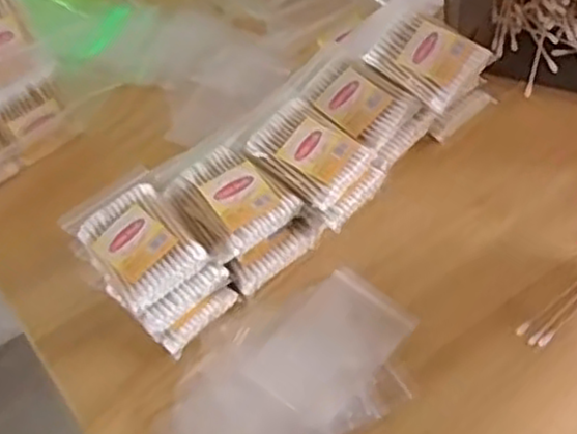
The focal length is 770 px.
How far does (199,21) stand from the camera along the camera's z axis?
674 millimetres

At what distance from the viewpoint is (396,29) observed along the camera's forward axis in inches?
21.59

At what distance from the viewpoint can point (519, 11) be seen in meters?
0.620

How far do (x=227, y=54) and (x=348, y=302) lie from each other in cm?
24.9

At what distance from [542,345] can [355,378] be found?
12.6 cm

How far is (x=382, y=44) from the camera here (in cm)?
54.8

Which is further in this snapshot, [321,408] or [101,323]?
[101,323]

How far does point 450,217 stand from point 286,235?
125mm

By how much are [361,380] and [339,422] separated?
0.096ft

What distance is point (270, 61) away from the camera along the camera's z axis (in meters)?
0.638

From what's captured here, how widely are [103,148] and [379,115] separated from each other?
0.738 ft

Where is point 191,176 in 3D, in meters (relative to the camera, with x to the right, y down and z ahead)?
(-0.064, -0.027, 0.517)

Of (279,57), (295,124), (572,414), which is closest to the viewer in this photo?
(572,414)

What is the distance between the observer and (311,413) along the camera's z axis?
0.474 metres

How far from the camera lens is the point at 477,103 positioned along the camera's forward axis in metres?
0.591

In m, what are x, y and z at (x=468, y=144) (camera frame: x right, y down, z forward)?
(0.139, -0.056, 0.581)

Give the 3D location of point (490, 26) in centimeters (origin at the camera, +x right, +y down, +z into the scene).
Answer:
(16.7, -15.8, 62.6)

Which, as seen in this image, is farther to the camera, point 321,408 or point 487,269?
point 487,269

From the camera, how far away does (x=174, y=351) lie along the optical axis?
51.7 cm

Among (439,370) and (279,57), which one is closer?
(439,370)

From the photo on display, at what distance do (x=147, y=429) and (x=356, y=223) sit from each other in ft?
0.657

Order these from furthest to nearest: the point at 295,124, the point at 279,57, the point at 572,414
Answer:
1. the point at 279,57
2. the point at 295,124
3. the point at 572,414

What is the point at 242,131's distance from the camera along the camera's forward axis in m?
0.540
